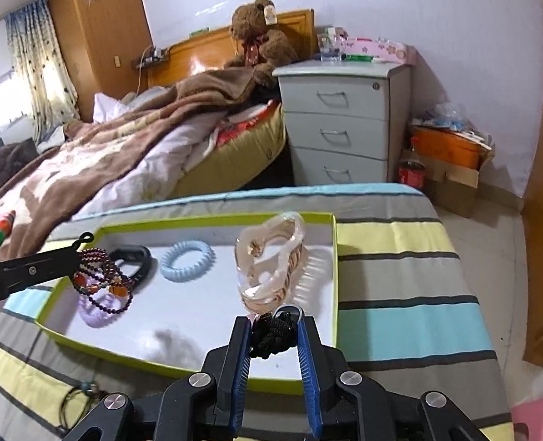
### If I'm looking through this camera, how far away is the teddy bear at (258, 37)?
99.6 cm.

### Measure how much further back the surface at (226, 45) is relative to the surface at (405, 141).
38.4 cm.

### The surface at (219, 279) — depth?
24.1 cm.

